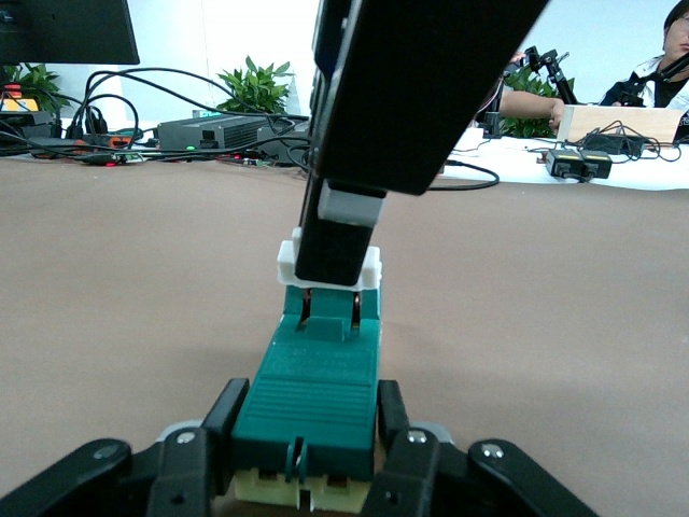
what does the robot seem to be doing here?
it seems to be gripping or handling a teal plastic part that looks like an electrical switch.
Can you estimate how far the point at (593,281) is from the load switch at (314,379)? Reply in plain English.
I'd say 24.3 cm.
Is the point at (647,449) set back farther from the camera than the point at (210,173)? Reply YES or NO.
NO
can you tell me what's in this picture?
a black two-fingered gripper is at a teal and white plastic device on a brown tabletop, with cables, electronics, plants and a person in the background.
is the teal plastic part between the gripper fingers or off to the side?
between the fingers
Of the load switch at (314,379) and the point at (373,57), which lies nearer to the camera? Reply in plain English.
The point at (373,57) is nearer the lens.
